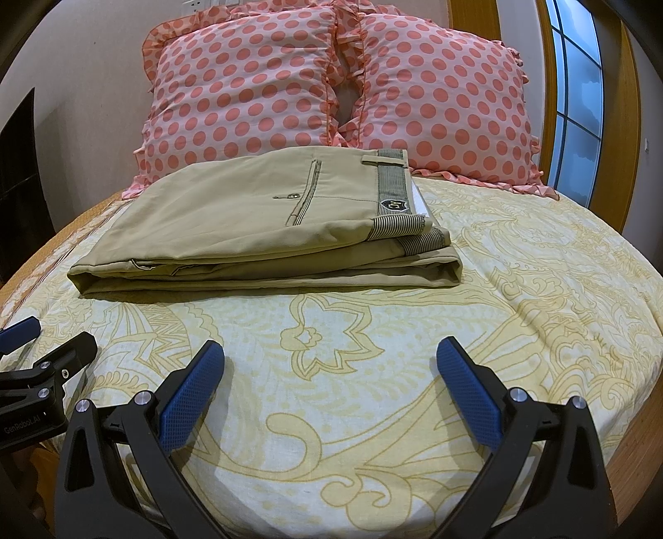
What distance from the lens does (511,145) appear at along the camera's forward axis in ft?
1.20

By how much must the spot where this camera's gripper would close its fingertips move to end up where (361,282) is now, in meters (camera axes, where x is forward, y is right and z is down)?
(0.028, 0.018, -0.029)

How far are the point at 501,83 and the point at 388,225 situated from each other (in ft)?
1.67

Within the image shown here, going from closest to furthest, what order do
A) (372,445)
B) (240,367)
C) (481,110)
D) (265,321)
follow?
(372,445), (240,367), (265,321), (481,110)

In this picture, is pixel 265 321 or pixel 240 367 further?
pixel 265 321

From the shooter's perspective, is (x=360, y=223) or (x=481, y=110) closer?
(x=360, y=223)

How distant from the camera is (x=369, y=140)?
42.7 cm

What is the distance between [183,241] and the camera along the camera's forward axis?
0.15 m

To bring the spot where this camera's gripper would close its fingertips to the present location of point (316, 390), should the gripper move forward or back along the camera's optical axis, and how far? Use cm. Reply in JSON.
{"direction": "back", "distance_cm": 2.8}

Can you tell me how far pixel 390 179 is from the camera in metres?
0.26

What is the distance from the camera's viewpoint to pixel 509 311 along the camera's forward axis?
0.437ft

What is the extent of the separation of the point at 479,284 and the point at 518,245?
0.10 m

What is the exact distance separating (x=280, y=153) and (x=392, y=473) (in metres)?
0.30

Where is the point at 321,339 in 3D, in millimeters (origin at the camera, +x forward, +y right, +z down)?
(126, -5, 35)

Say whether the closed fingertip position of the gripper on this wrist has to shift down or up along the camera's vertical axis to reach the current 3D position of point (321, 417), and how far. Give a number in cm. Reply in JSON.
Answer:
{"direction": "down", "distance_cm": 2.2}

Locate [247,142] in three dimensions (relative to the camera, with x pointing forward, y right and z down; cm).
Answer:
(40.5, -15.1, -23.3)

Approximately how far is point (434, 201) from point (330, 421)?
0.28 metres

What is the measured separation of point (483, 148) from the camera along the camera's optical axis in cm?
37.3

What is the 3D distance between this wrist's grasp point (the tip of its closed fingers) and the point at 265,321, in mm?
39

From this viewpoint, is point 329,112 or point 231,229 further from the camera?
point 329,112

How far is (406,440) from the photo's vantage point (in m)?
0.08

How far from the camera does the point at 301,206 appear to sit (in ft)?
0.70

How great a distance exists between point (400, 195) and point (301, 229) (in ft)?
0.44

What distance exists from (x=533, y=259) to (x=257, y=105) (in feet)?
1.59

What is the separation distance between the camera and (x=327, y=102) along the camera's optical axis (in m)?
0.43

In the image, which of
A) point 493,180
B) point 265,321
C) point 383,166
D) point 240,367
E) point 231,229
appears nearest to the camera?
point 240,367

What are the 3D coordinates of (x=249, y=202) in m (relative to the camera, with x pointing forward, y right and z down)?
(0.224, -0.075, -0.063)
